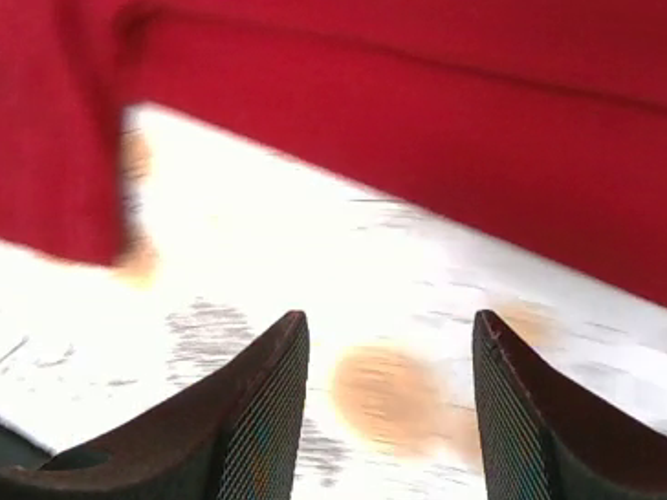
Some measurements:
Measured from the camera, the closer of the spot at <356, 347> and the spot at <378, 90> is the spot at <378, 90>.
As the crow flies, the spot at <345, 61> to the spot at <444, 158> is four centimetres.
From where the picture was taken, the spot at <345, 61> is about nineteen centimetres away.
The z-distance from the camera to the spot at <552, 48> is sixteen centimetres.
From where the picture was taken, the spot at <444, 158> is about nineteen centimetres away.
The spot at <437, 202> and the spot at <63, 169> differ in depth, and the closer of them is the spot at <437, 202>.
